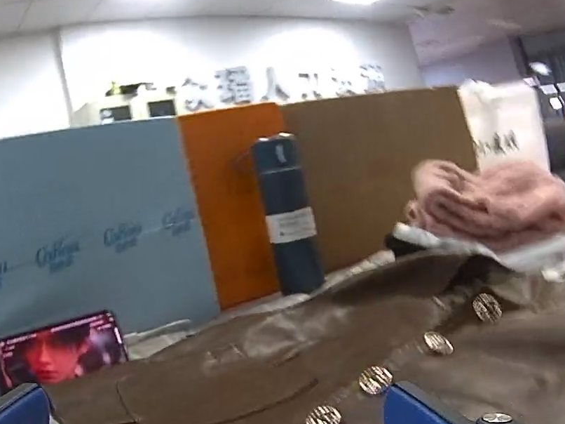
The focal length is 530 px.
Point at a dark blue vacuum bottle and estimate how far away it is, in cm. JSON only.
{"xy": [291, 224], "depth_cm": 69.9}
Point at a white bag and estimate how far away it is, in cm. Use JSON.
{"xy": [502, 114], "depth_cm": 95.7}
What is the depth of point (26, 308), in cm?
50.9
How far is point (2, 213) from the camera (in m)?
0.50
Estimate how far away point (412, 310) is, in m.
0.44
